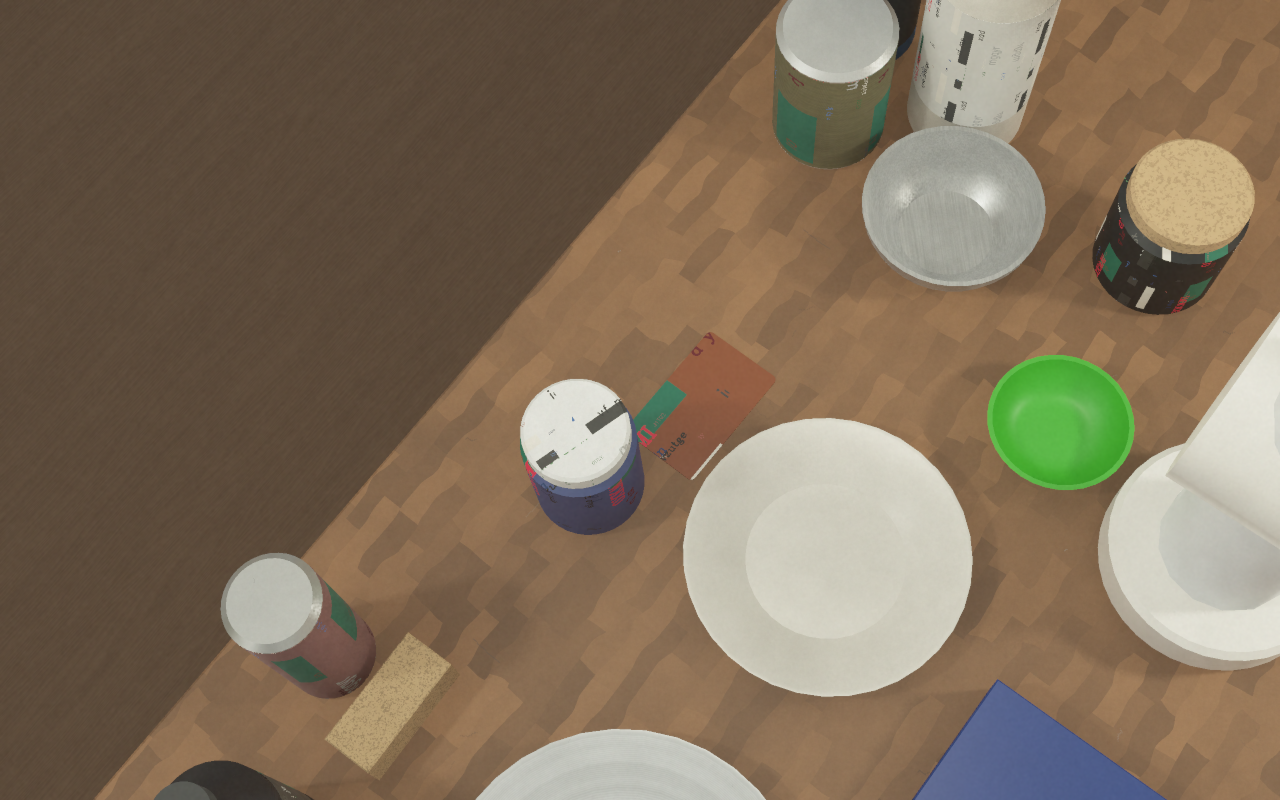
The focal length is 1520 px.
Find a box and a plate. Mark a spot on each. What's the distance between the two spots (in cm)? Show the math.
Box: pixel (392, 706), depth: about 85.9 cm
Plate: pixel (827, 557), depth: about 90.4 cm
Gap in the image plane: about 26.3 cm
Depth gap = 90.4 - 85.9 = 4.5 cm
Distance = sqrt(gap in the image plane^2 + depth gap^2) = sqrt(26.3^2 + 4.5^2) = 26.7 cm
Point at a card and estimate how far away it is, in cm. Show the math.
Location: (701, 405)
Opposite edges: (658, 455), (742, 354)
Size in pixels = sqrt((742 - 658)^2 + (455 - 354)^2) = 131 px
Physical size: about 8.5 cm
Distance = focal length * physical size / size in pixels = 1520 * 8.5 / 131 = 98.6 cm
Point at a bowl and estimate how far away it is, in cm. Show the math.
Location: (1060, 422)
Opposite edges: (990, 398), (1130, 445)
Size in pixels = sqrt((1130 - 990)^2 + (445 - 398)^2) = 148 px
Physical size: about 8.6 cm
Distance = focal length * physical size / size in pixels = 1520 * 8.6 / 148 = 88.3 cm
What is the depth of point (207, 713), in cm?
89.6
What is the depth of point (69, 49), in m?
2.097
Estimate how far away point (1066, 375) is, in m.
0.926
